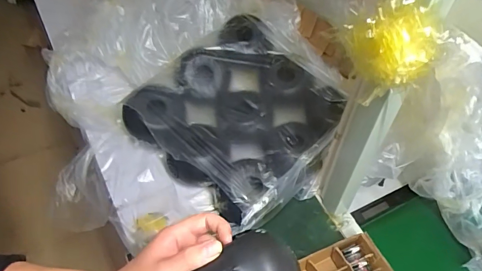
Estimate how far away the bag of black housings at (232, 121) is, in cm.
76.9
